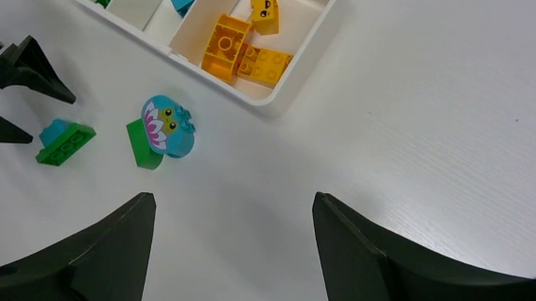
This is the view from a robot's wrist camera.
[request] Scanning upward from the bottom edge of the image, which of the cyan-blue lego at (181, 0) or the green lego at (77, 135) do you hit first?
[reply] the green lego
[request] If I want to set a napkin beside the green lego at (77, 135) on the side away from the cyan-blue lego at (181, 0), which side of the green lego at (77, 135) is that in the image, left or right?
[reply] left
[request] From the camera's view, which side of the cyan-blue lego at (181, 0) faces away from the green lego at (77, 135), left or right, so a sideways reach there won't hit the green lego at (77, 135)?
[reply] right
